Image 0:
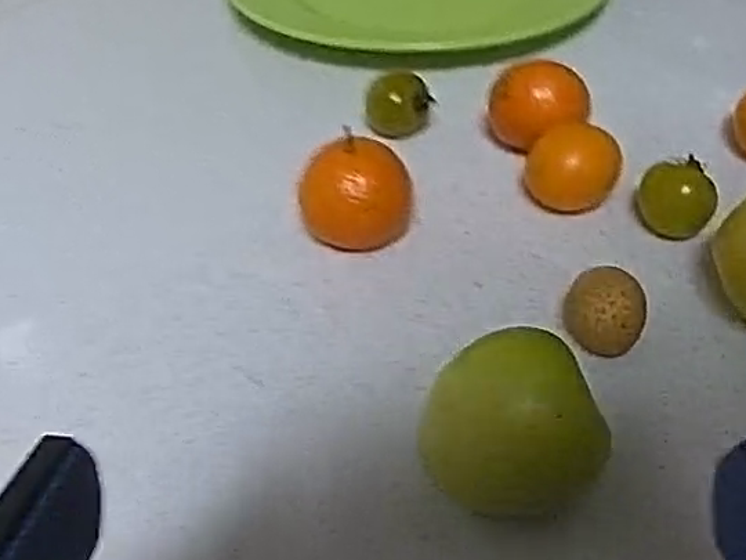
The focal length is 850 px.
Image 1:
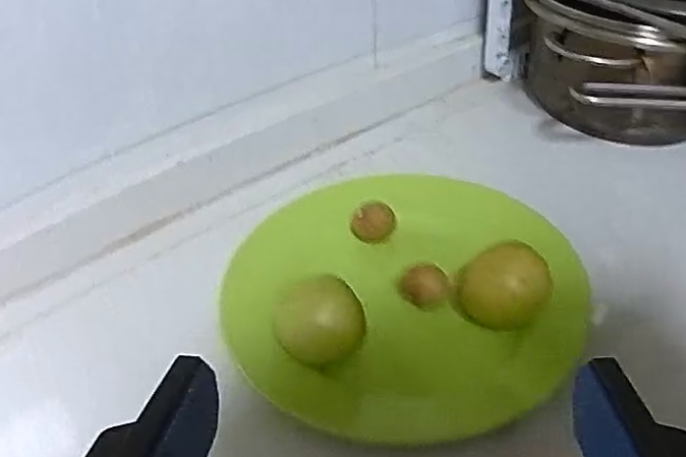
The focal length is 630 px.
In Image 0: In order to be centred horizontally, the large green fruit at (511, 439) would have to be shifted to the left.
